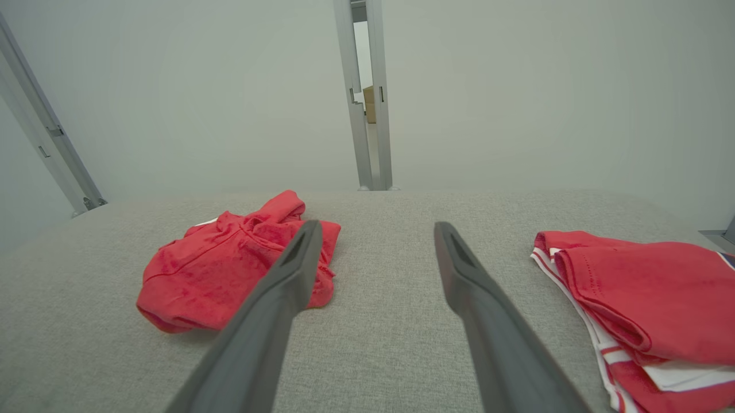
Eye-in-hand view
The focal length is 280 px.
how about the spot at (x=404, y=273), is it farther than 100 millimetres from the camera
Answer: yes
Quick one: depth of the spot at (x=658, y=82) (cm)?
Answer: approximately 57.5 centimetres
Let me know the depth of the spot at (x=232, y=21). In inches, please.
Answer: approximately 25.8 inches
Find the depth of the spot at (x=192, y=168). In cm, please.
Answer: approximately 87.2 centimetres
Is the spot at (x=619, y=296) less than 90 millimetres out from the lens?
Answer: no
